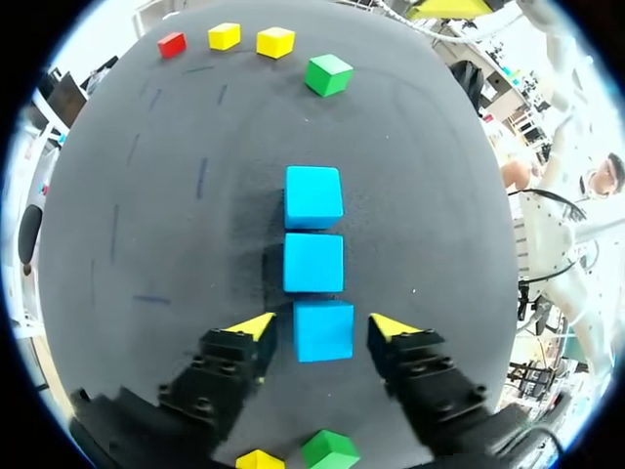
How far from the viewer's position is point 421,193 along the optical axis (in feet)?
0.538

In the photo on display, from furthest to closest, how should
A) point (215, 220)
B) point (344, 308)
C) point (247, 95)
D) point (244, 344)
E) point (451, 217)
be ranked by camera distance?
point (451, 217), point (247, 95), point (215, 220), point (344, 308), point (244, 344)

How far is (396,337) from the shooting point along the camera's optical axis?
0.073 meters

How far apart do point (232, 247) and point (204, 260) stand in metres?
0.021

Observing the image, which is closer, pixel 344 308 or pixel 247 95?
pixel 344 308

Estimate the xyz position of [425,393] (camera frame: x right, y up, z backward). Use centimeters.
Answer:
(3.2, -4.8, -4.4)

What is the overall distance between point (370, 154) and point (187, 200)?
0.484ft

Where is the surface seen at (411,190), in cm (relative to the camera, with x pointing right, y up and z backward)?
(7.7, 4.2, -16.2)

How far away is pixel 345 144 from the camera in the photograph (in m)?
0.155

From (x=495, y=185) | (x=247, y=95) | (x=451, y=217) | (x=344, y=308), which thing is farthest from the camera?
(x=495, y=185)

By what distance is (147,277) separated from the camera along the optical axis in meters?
0.104

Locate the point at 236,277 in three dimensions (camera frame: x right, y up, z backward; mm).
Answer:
(-54, -24, -121)

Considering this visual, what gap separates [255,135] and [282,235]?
8.3 cm

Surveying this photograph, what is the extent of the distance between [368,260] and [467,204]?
0.139 m

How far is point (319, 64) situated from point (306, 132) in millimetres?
68

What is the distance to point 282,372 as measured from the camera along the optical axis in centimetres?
11.5

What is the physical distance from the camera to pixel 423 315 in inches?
5.70

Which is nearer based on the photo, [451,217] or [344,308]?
[344,308]

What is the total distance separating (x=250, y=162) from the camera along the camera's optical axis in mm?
135

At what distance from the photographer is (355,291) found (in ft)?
0.446

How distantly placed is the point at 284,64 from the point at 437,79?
26.6 centimetres

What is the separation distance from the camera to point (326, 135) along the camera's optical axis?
0.502 feet

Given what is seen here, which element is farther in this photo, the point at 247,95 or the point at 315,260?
the point at 247,95
